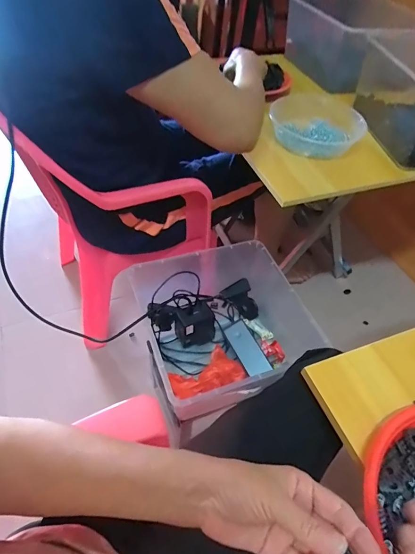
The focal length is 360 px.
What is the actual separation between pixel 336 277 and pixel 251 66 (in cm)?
76.3

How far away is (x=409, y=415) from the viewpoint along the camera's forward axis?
38.9cm

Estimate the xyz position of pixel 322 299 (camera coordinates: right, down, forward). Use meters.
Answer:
(0.397, 0.079, 1.253)

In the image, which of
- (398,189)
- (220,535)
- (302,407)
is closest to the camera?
(220,535)

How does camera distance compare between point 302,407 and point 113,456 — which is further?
point 302,407

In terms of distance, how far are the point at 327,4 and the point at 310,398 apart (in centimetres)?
109.8

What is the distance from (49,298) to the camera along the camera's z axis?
4.190 ft

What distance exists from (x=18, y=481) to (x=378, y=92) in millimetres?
986

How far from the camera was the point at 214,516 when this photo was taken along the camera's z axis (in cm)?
28.6

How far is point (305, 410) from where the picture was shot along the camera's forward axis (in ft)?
1.583

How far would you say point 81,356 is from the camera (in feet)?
4.823

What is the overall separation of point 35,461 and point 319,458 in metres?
0.340

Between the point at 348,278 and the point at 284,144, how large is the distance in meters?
0.669

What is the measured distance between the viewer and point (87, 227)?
0.721 m

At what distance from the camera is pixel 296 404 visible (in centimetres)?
48.8

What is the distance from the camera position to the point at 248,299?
85.5 centimetres

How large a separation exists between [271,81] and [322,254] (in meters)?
0.696

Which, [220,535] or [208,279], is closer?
[220,535]

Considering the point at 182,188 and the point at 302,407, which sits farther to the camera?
the point at 182,188

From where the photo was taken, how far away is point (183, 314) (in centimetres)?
74.6

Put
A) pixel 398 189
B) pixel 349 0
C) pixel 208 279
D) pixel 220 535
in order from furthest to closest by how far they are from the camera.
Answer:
pixel 398 189 → pixel 349 0 → pixel 208 279 → pixel 220 535

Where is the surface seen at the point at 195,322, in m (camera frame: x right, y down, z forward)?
(-0.025, 0.090, 0.732)

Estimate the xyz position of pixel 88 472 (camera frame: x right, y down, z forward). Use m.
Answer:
(-0.101, 0.166, 0.310)
